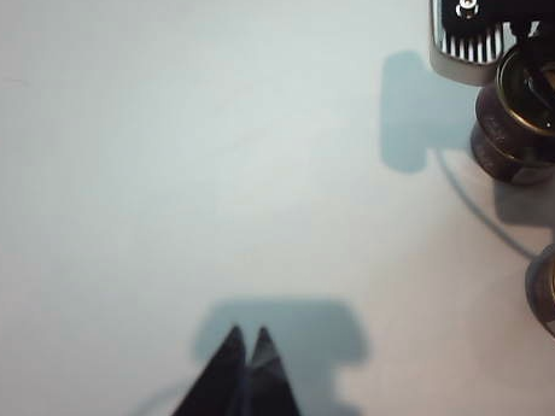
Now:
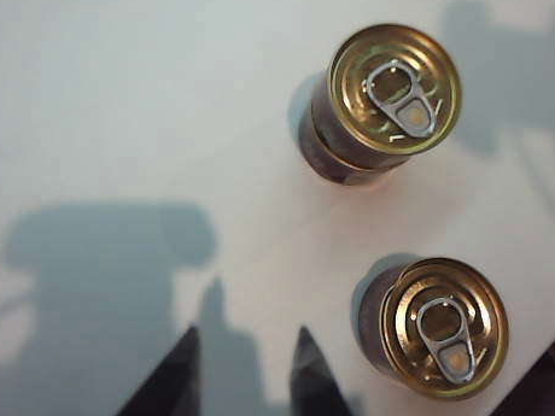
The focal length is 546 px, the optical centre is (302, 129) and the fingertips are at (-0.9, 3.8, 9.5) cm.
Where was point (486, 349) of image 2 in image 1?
out of view
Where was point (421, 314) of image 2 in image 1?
out of view
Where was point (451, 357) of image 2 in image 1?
out of view
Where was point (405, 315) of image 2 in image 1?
out of view
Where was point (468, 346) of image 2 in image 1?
out of view
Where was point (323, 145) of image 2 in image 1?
[490, 140]
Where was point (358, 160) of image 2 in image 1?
[522, 150]
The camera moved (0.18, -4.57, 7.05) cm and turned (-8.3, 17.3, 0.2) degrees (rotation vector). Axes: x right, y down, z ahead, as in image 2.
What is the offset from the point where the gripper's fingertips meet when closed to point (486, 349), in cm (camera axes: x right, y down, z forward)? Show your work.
Match in image 1: out of view, so can't triangulate
Depth ≈ 22.0 cm
Right of the camera = (x - centre x) * depth / focal length = (486 - 302) * 22.0 / 546 = 7.4 cm
Down from the camera = (y - centre y) * depth / focal length = (349 - 129) * 22.0 / 546 = 8.9 cm
From the fingertips = (right, down, depth) - fingertips = (7.4, 8.9, 22.0) - (-0.9, 3.8, 9.5) = (8.3, 5.1, 12.5) cm
Would closing now pinch that exact spot? no
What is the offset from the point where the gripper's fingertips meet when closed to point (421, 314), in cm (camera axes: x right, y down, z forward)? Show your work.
Match in image 1: out of view, so can't triangulate
Depth ≈ 22.3 cm
Right of the camera = (x - centre x) * depth / focal length = (421 - 302) * 22.3 / 546 = 4.9 cm
Down from the camera = (y - centre y) * depth / focal length = (314 - 129) * 22.3 / 546 = 7.6 cm
From the fingertips = (right, down, depth) - fingertips = (4.9, 7.6, 22.3) - (-0.9, 3.8, 9.5) = (5.8, 3.8, 12.8) cm
Would closing now pinch that exact spot? no
